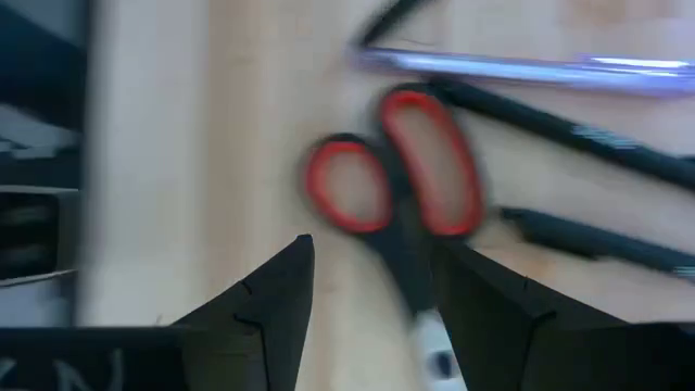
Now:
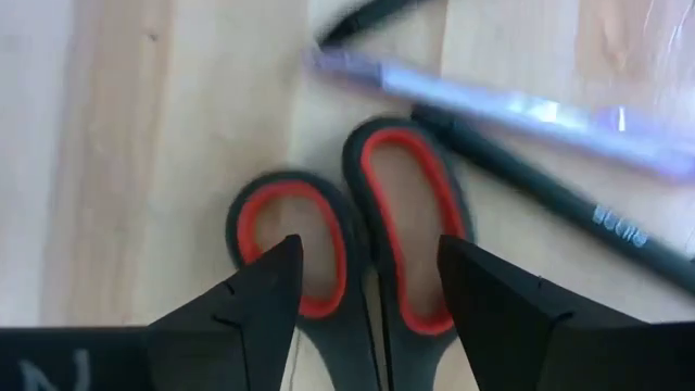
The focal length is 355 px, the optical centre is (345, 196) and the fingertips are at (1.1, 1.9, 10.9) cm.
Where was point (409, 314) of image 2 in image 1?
[438, 224]
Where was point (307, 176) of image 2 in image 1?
[353, 136]
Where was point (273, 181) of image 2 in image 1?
[333, 142]
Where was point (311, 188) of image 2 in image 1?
[356, 145]
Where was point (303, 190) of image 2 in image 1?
[352, 147]
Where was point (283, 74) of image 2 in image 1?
[333, 70]
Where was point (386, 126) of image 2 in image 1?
[402, 90]
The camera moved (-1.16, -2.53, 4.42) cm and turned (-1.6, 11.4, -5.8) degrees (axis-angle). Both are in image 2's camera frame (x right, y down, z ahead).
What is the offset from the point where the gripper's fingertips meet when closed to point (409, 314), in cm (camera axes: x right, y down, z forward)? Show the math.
In image 1: (438, 224)
Lens distortion: small
With the camera's turn undone = (438, 224) rotated by (1.6, -11.4, 5.8) degrees = (363, 219)
Shift in y = 219 − 314 = -95 px
Pixels from centre = 219 − 196 = 23 px
Depth = (focal length × move down − pixels from centre × move ahead) / shift = (355 × (-2.53) − 23 × 4.42) / (-95) = (-898.15 − 101.66) / (-95) = -999.81 / (-95) = 10.5 cm
Right of the camera = (x − centre x) × depth / focal length = (409 − 345) × 10.5 / 355 = 1.9 cm
Down from the camera = (y − centre y) × depth / focal length = (314 − 196) × 10.5 / 355 = 3.5 cm
Offset = (right, down, depth) − fingertips = (1.9, 3.5, 10.5) − (1.1, 1.9, 10.9) = (0.8, 1.6, -0.4) cm
Would closing now pinch that exact spot? maybe
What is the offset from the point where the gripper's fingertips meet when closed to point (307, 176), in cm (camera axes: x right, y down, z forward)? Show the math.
In image 1: (353, 136)
Lens distortion: small
With the camera's turn undone = (353, 136) rotated by (1.6, -11.4, 5.8) degrees = (288, 122)
Shift in y = 122 − 176 = -54 px
Pixels from centre = 122 − 196 = -74 px
Depth = (focal length × move down − pixels from centre × move ahead) / shift = (355 × (-2.53) − (-74) × 4.42) / (-54) = (-898.15 − (-327.08)) / (-54) = -571.07 / (-54) = 10.6 cm
Right of the camera = (x − centre x) × depth / focal length = (307 − 345) × 10.6 / 355 = -1.1 cm
Down from the camera = (y − centre y) × depth / focal length = (176 − 196) × 10.6 / 355 = -0.6 cm
Offset = (right, down, depth) − fingertips = (-1.1, -0.6, 10.6) − (1.1, 1.9, 10.9) = (-2.2, -2.5, -0.3) cm
Would closing now pinch that exact spot? no
